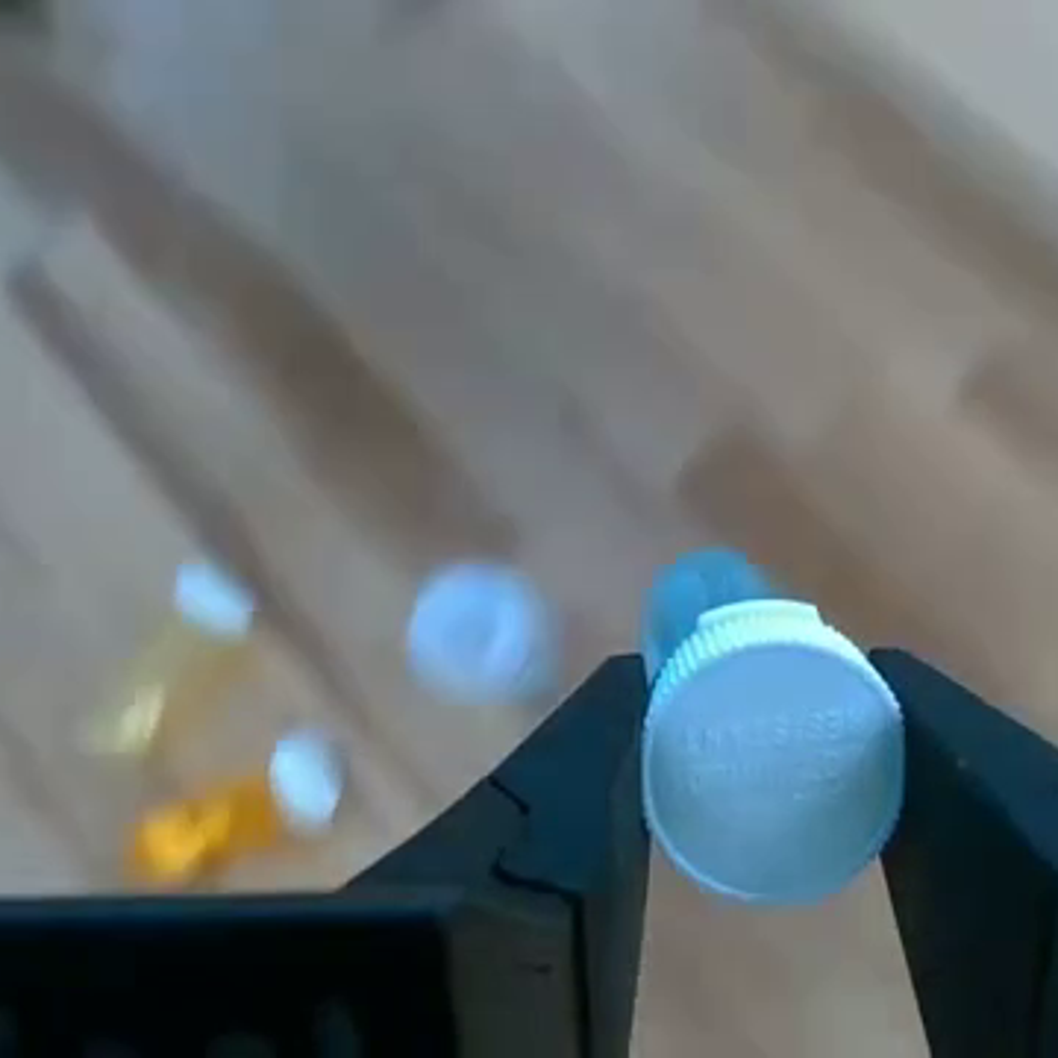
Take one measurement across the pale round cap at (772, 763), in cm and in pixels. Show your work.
True size ≈ 2.8 cm
Edge pixels: (772, 601), (772, 900)
Size in the image = 900 − 601 = 299 px
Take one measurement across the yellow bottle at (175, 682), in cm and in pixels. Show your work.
True size ≈ 6.7 cm
Edge pixels: (133, 755), (235, 580)
Size in the image = √((235 − 133)² + (755 − 580)²) = 203 px
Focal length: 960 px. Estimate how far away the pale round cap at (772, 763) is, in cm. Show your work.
Depth = focal length × true size / size in the image = 960 × 2.8 / 299 = 9.0 cm
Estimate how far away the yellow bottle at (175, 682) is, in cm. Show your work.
Depth = focal length × true size / size in the image = 960 × 6.7 / 203 = 31.7 cm
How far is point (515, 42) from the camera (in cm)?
37.5
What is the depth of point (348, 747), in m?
0.316
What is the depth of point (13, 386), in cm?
36.1
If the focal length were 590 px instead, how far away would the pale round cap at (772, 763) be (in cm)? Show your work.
Depth = focal length × true size / size in the image = 590 × 2.8 / 299 = 5.5 cm
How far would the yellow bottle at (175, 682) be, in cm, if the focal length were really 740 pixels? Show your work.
Depth = focal length × true size / size in the image = 740 × 6.7 / 203 = 24.4 cm
